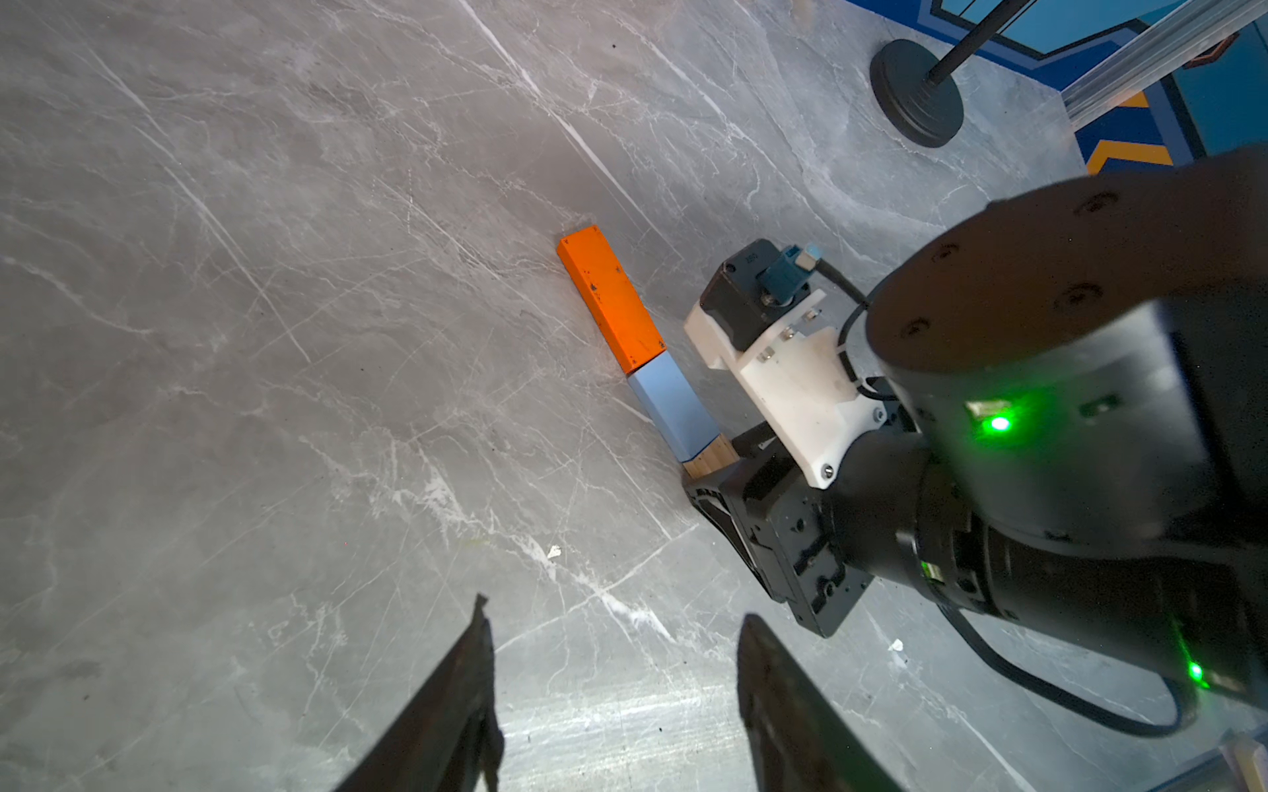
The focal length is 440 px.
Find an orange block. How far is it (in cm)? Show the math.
Position in the image: (627, 325)
Edge pixels: (575, 233), (647, 362)
Size in pixels = sqrt((647 - 575)^2 + (362 - 233)^2) = 148 px
Real size ≈ 9.0 cm
Depth = focal length * real size / size in pixels = 440 * 9.0 / 148 = 26.8 cm
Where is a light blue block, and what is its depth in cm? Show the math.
Position in the image: (684, 422)
Edge pixels: (645, 364), (702, 450)
Size in pixels = sqrt((702 - 645)^2 + (450 - 364)^2) = 103 px
Real size ≈ 6.1 cm
Depth = focal length * real size / size in pixels = 440 * 6.1 / 103 = 26.1 cm
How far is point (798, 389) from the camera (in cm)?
18.5
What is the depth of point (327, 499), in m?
0.216
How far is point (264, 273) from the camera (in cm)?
23.0
